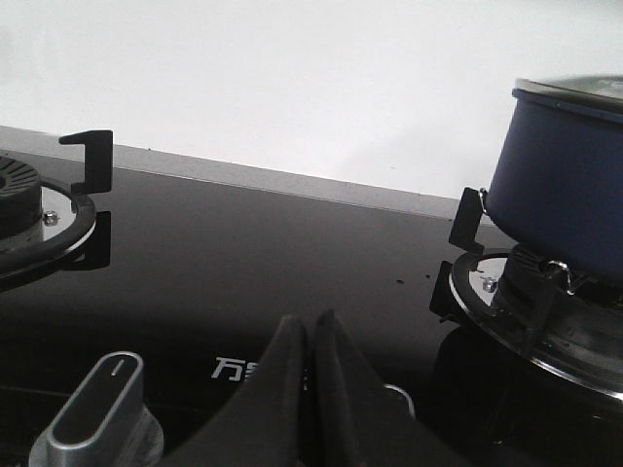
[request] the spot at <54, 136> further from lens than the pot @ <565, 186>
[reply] Yes.
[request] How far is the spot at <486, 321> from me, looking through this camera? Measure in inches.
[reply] Roughly 12.0in from the viewpoint.
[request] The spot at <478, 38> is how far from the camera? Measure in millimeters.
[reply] 520mm.
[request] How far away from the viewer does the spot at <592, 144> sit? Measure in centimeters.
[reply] I'd say 24.2cm.
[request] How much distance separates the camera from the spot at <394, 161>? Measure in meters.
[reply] It's roughly 0.569m from the lens.
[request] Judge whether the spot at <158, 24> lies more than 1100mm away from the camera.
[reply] No.
